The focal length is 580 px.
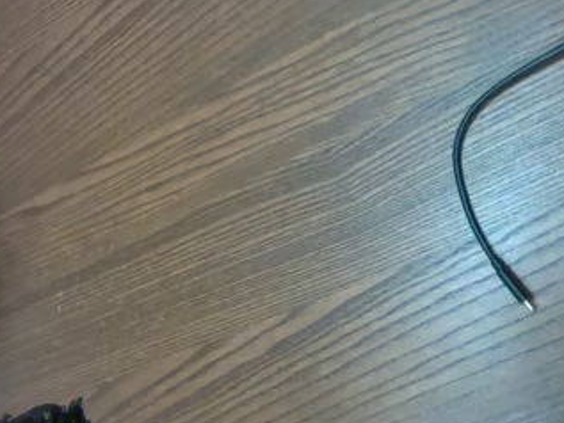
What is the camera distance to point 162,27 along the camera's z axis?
0.453 metres

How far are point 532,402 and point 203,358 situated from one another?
0.741 feet

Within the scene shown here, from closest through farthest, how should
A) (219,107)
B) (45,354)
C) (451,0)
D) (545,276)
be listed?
(545,276) < (451,0) < (219,107) < (45,354)

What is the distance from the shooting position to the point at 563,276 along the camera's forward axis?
30.9cm

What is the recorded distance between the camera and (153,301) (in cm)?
44.4

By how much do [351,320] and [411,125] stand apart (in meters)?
0.131

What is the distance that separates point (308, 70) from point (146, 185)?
0.152m

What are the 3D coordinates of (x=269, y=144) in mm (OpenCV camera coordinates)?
(-7, -46, 405)

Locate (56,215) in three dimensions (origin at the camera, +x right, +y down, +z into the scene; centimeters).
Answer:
(-17.7, 0.4, 49.3)

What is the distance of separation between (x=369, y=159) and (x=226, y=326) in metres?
0.154

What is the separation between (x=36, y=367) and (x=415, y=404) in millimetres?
315

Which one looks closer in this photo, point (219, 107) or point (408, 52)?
point (408, 52)

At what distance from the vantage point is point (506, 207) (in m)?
0.327

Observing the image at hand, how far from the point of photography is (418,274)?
13.78 inches

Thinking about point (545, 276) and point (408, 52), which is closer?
point (545, 276)

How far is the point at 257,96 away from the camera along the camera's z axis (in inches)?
16.20

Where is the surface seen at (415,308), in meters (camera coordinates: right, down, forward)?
(0.083, 0.060, 0.350)

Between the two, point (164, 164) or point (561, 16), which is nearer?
point (561, 16)

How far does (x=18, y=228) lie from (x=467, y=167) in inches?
14.63

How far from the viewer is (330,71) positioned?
38.6 centimetres

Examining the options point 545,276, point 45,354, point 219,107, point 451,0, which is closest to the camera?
point 545,276

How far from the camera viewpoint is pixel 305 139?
15.44 inches

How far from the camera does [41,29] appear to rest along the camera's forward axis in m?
0.512
